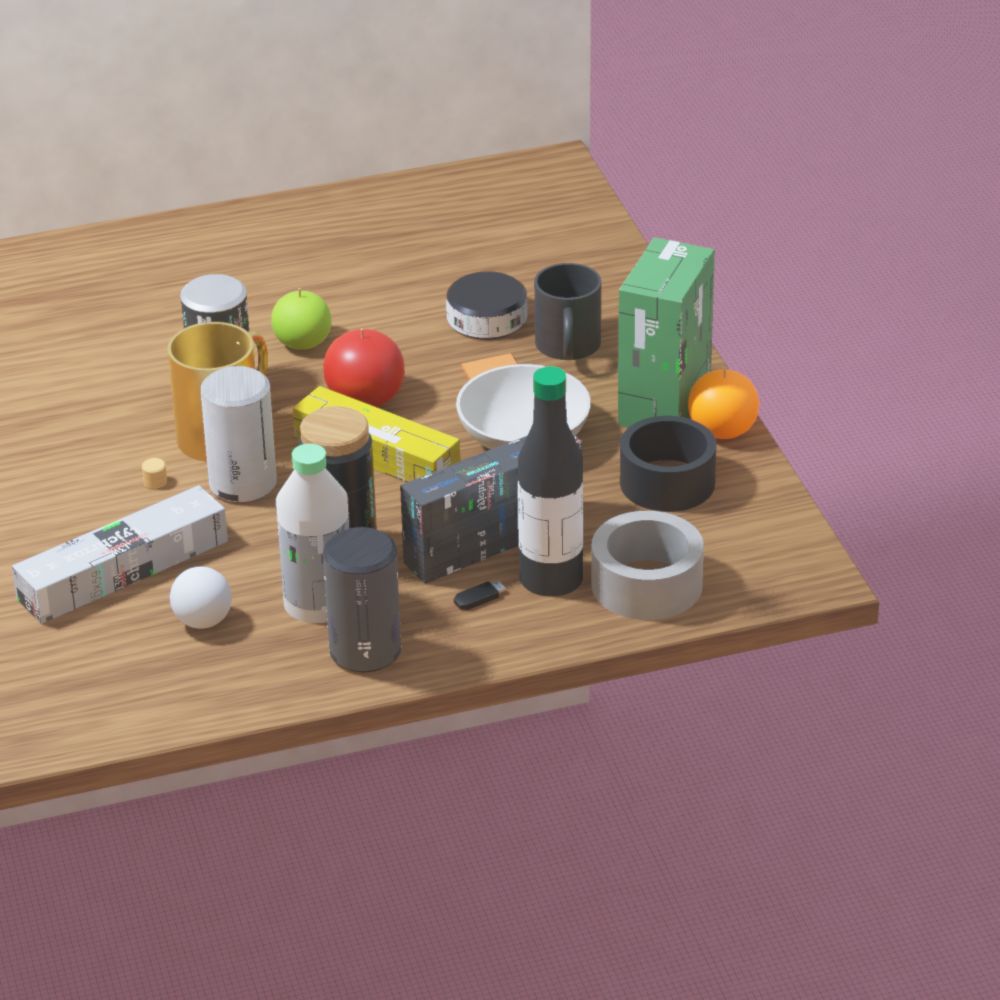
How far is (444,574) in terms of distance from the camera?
2945mm

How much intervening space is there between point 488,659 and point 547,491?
0.534 ft

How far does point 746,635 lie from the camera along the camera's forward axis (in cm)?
288.2

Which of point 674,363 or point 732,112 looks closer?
point 674,363

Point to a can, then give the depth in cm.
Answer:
(239, 434), 298.9 cm

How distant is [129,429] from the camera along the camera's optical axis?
314.5cm

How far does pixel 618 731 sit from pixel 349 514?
1.211 m

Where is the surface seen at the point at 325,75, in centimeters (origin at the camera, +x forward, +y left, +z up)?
(343.9, 19.2, 46.8)

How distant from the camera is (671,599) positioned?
2.880 metres

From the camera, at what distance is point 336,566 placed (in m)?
2.768

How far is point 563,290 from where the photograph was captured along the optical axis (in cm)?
325.7

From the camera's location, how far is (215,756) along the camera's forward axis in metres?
2.776

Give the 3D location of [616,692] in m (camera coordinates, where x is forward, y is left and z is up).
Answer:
(4.119, -0.154, -0.254)

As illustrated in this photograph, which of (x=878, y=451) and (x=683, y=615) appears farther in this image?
(x=878, y=451)

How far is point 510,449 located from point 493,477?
46 millimetres

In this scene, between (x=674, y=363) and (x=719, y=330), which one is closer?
(x=674, y=363)

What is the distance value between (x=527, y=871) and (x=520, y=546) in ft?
3.377

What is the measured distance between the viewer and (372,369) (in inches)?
122.73
